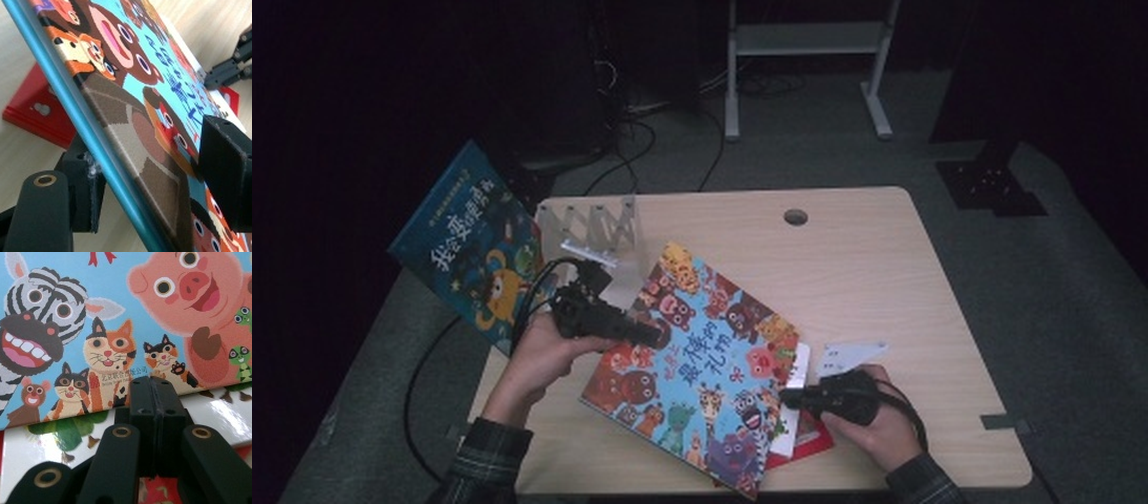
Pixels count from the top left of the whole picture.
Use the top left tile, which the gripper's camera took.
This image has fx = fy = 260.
Input: The spot at pixel (240, 113) vs the spot at pixel (241, 51): how much deeper into the scene is the first?
Output: 7.4 centimetres.
Input: Tell me the distance from the viewpoint to the spot at pixel (16, 146).
Output: 21.5 centimetres.
Input: what is distance of the spot at pixel (241, 112) to the camera
Output: 36.6 centimetres.
Input: Distance of the spot at pixel (47, 118) from the lens?
Output: 22.5 centimetres.
Input: Estimate the distance that separates the spot at pixel (53, 196) and the spot at pixel (241, 112).
Output: 35.6 centimetres.
Input: Depth estimate for the spot at pixel (42, 25), please.
Output: 7.1 centimetres.
